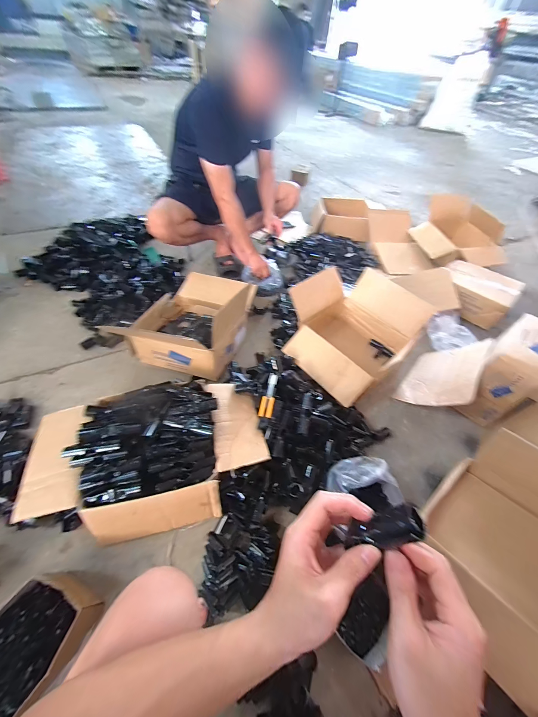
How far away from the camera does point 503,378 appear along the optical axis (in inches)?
31.45

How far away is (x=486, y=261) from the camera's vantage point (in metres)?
1.59

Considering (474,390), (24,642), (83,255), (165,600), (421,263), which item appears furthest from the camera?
(421,263)

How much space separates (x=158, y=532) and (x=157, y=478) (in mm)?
157

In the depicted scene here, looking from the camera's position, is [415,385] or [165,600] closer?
[165,600]

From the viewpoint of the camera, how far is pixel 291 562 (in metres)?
0.25

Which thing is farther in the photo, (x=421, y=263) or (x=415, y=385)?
(x=421, y=263)

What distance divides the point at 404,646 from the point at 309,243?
165.5 centimetres

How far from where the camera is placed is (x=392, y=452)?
0.88 metres

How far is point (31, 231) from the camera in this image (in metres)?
1.52

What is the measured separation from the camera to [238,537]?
661mm

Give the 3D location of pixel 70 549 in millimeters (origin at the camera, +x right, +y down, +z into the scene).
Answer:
(-486, 467, 648)

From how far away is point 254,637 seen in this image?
23.2 centimetres

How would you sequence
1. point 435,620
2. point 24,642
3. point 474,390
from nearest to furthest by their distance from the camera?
1. point 435,620
2. point 24,642
3. point 474,390

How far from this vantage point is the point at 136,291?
3.636 feet

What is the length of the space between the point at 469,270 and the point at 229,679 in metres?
1.75

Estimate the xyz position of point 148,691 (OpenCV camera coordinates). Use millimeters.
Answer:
(-102, 281, 224)

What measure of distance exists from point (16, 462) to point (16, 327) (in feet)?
1.88

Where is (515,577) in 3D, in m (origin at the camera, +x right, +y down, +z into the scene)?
(0.517, 0.460, 0.556)

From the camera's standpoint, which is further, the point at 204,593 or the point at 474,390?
the point at 474,390

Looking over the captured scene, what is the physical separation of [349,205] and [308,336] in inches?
56.40

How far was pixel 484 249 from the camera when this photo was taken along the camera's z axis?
1577mm

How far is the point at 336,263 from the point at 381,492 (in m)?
1.20
